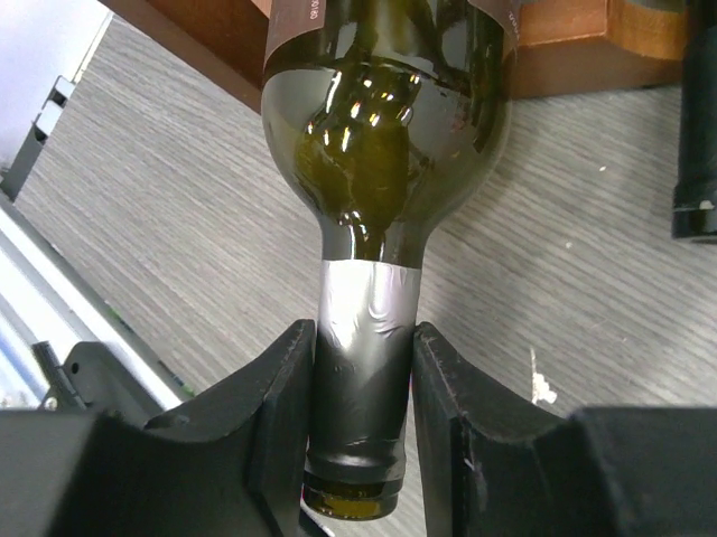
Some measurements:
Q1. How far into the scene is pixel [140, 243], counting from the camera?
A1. 265 millimeters

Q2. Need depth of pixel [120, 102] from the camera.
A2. 288 millimeters

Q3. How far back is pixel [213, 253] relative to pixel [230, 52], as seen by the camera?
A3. 76 millimeters

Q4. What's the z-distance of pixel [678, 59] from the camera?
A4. 149 millimeters

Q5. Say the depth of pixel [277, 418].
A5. 89 millimeters

